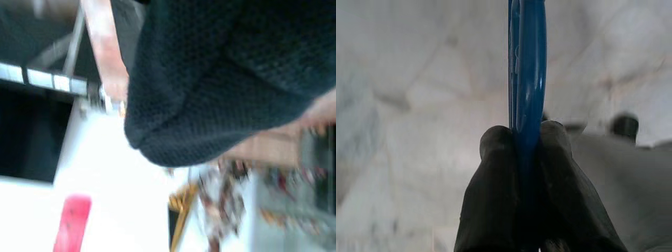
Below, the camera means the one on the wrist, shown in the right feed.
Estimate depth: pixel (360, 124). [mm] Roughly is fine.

About 619 mm.

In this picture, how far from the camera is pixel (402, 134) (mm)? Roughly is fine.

About 627 mm.

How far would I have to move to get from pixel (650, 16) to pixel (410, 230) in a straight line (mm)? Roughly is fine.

About 931 mm.

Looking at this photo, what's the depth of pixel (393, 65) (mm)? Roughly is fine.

About 596 mm.

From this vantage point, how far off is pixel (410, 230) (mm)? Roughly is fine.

About 665 mm.

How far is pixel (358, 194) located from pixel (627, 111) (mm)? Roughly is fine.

About 833 mm.

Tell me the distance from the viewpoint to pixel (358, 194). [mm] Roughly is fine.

About 647 mm.

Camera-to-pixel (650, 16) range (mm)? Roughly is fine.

About 570 mm.

